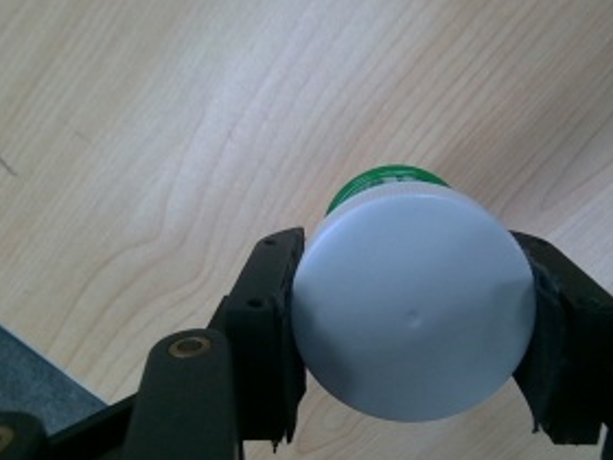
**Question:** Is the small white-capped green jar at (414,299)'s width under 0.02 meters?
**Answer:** nope

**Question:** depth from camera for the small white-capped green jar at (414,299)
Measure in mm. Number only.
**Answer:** 84

